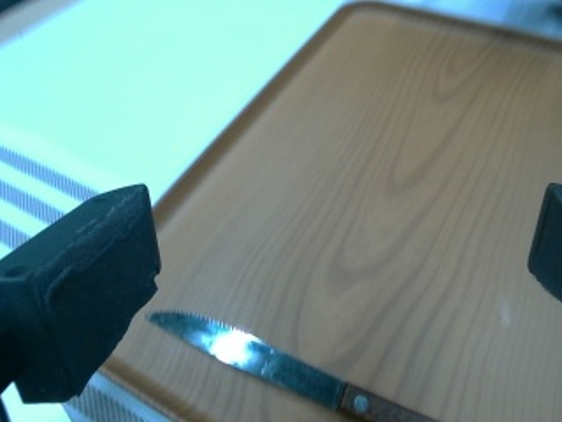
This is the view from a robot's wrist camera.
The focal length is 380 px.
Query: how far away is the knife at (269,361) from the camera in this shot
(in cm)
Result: 18.7 centimeters or so.
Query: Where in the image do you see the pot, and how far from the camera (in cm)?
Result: This photo doesn't show any pot.
